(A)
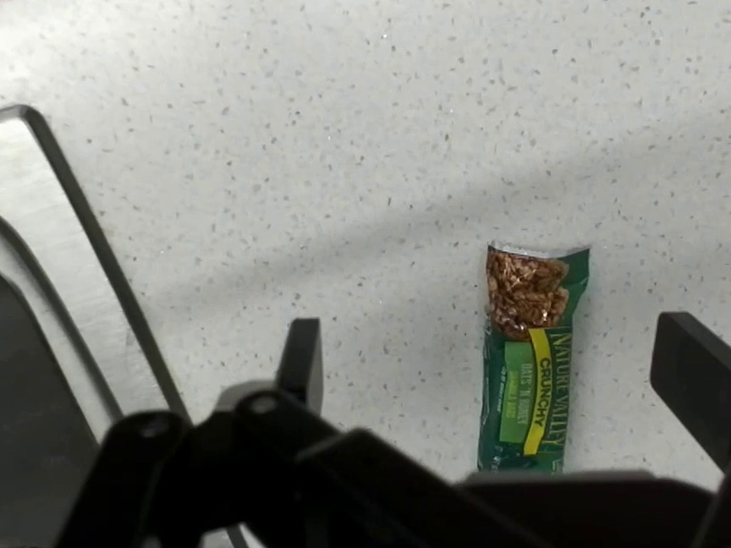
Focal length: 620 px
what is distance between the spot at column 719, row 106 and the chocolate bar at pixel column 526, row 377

15.9 centimeters

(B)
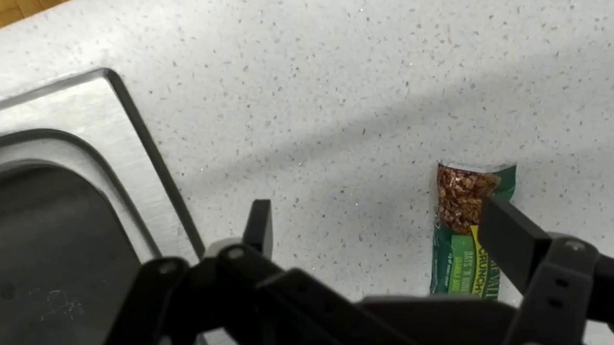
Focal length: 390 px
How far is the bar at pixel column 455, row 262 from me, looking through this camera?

25.1 centimeters

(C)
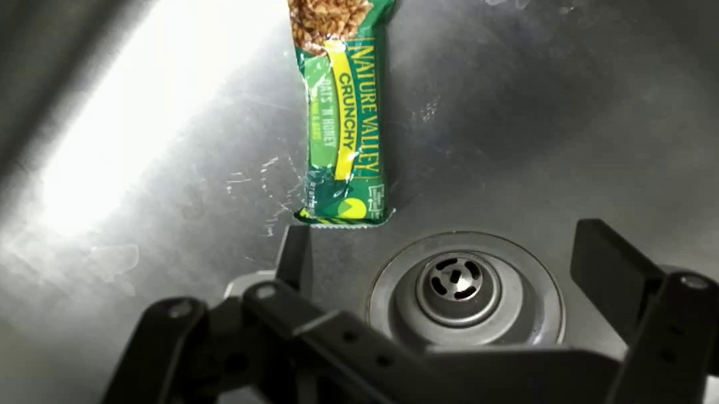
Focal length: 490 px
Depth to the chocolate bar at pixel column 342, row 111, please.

23.6 centimeters

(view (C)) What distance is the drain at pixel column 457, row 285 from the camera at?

31.5 centimeters

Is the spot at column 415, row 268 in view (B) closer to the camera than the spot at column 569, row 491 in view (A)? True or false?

false

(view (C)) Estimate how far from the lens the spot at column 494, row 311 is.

32.1 centimeters

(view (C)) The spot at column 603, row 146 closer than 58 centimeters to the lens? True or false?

true

